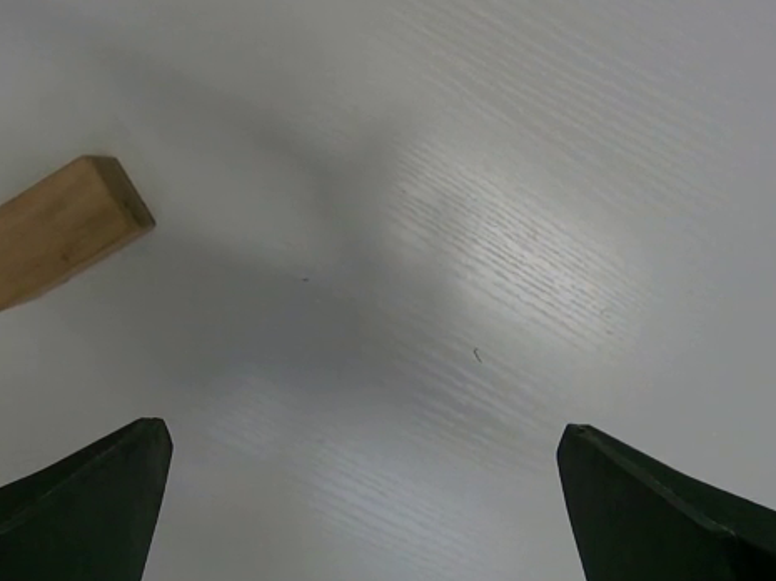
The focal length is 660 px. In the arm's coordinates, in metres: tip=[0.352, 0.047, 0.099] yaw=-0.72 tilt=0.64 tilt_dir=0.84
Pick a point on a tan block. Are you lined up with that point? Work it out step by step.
Tan block: pixel (50, 231)
Spot straight below the gripper: (359, 338)
Error right in the image ~ -0.104 m
Error up in the image ~ 0.044 m
Image right, in the arm's axes = (cos(yaw), sin(yaw)) = (cos(-0.72), sin(-0.72)) = (0.752, -0.659)
Image up, in the arm's axes = (-sin(yaw), cos(yaw)) = (0.659, 0.752)
Move = error right * image right + error up * image up = -0.104 * (0.752, -0.659) + 0.044 * (0.659, 0.752) = (-0.049, 0.102) m
Target = tip + move = (0.352, 0.047) + (-0.049, 0.102) = (0.303, 0.149) m
Length of the move = sqrt((-0.049)**2 + 0.102**2) = 0.113 m
Lined up (within 0.02 m)? 0.113 >= 0.02, so no
